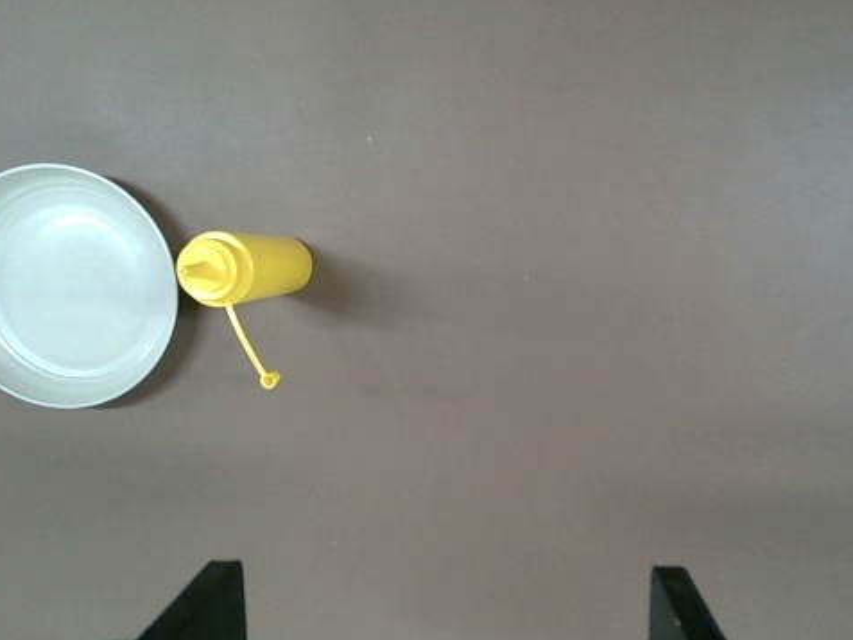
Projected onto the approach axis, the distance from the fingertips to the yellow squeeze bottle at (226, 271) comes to 11.7 in.
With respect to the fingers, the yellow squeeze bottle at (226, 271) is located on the left.
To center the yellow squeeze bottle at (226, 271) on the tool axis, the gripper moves 6.4 in left and 2.5 in up.
